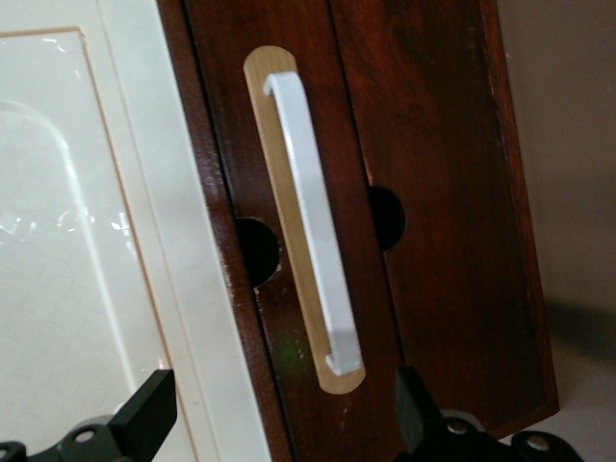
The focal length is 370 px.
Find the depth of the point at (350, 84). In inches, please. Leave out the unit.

8.8

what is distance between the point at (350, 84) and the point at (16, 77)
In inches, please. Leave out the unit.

6.9

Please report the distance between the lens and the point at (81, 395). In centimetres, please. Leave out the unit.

20.5

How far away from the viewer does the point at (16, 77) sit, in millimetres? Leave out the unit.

188

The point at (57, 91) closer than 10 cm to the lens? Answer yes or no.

no

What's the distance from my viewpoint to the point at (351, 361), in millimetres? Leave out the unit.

203

